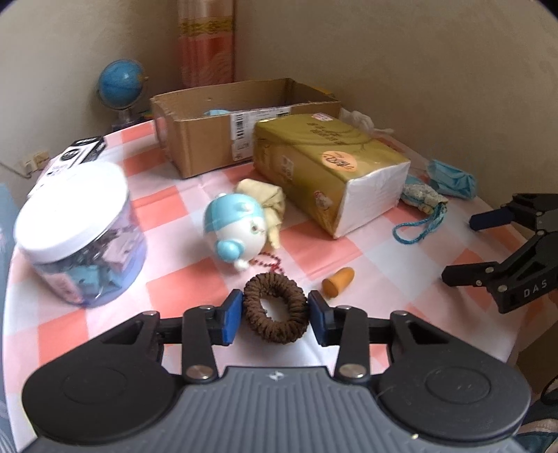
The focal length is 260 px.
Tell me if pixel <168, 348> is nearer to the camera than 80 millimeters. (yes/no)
no
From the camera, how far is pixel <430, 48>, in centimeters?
about 26.5 centimeters
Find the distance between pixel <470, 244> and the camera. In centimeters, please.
about 21.7 centimeters
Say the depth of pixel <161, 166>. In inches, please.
about 11.5 inches
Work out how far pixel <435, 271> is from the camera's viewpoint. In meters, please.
about 0.193 meters
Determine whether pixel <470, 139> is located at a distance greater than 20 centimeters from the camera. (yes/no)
yes
